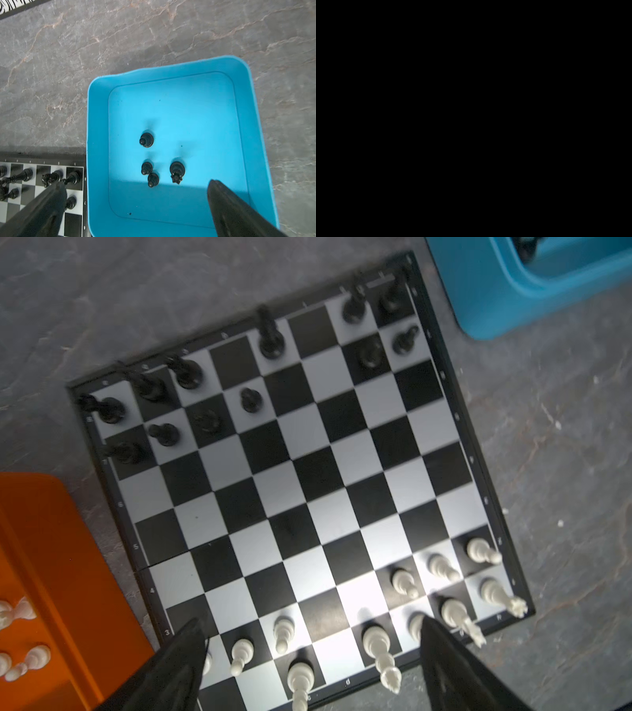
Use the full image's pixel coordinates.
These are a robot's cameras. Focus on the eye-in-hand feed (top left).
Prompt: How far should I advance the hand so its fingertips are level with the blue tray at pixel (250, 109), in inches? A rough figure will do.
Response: 3 in

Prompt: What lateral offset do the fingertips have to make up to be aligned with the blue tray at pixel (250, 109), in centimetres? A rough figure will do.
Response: 12 cm right

